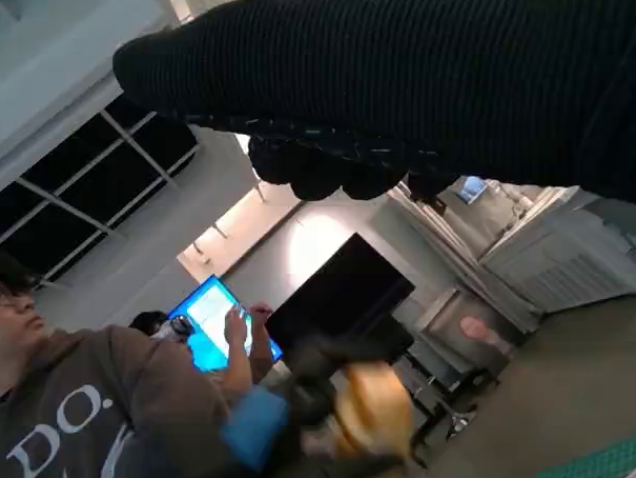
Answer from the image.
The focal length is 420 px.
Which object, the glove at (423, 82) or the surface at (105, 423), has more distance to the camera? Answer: the surface at (105, 423)
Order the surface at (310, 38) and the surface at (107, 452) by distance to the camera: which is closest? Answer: the surface at (310, 38)
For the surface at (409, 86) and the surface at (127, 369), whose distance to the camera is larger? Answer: the surface at (127, 369)
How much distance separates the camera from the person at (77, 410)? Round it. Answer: ~0.52 m
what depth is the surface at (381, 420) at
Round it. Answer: ~0.30 m
